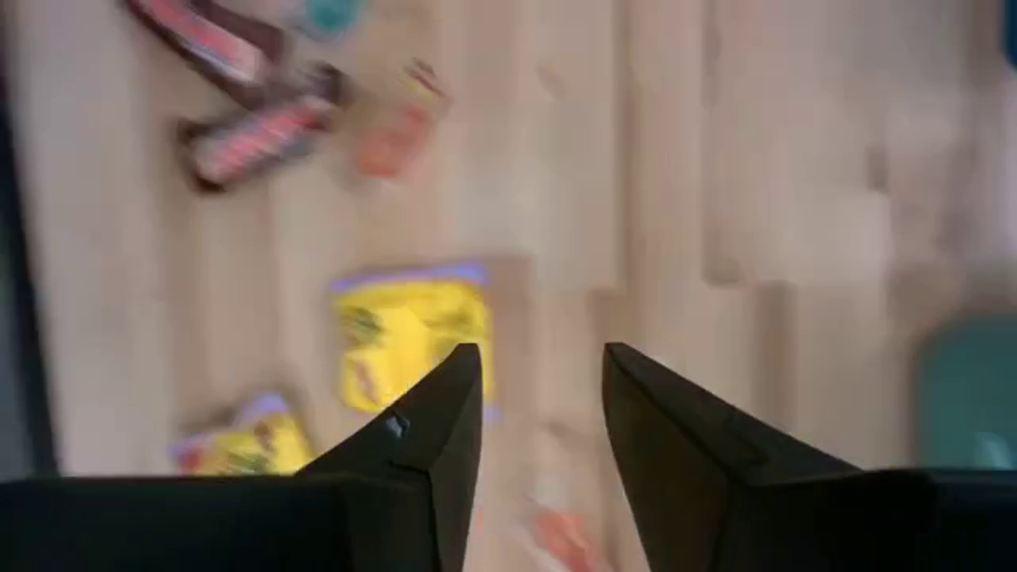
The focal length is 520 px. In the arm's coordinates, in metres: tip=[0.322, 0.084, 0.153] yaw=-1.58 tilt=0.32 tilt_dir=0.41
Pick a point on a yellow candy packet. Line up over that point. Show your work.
Yellow candy packet: pixel (256, 447)
Where the gripper would land: (568, 300)
Gap right in the image ≈ -0.158 m
Gap up in the image ≈ -0.075 m
Image right, in the arm's axes = (cos(yaw), sin(yaw)) = (cos(-1.58), sin(-1.58)) = (-0.009, -1.000)
Image up, in the arm's axes = (-sin(yaw), cos(yaw)) = (1.000, -0.009)
Move = gap right × image right + gap up × image up = -0.158 × (-0.009, -1.000) + (-0.075) × (1.000, -0.009) = (-0.074, 0.159) m
Target = tip + move = (0.322, 0.084) + (-0.074, 0.159) = (0.248, 0.243) m
Length of the move = √((-0.074)² + 0.159²) = 0.175 m
Lined up to begin with (within 0.02 m)? 0.175 ≥ 0.02, so no
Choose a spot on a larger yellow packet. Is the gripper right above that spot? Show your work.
Larger yellow packet: pixel (410, 312)
Where the gripper would land: (568, 300)
Gap right in the image ≈ -0.080 m
Gap up in the image ≈ -0.006 m
Image right, in the arm's axes = (cos(yaw), sin(yaw)) = (cos(-1.58), sin(-1.58)) = (-0.009, -1.000)
Image up, in the arm's axes = (-sin(yaw), cos(yaw)) = (1.000, -0.009)
Move = gap right × image right + gap up × image up = -0.080 × (-0.009, -1.000) + (-0.006) × (1.000, -0.009) = (-0.005, 0.080) m
Target = tip + move = (0.322, 0.084) + (-0.005, 0.080) = (0.317, 0.164) m
Length of the move = √((-0.005)² + 0.080²) = 0.080 m
Lined up (within 0.02 m)? 0.080 ≥ 0.02, so no
